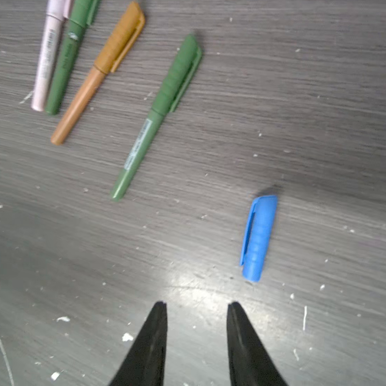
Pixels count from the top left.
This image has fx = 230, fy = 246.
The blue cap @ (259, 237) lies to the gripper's right.
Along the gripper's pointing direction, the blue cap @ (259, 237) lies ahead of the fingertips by 6.6 centimeters.
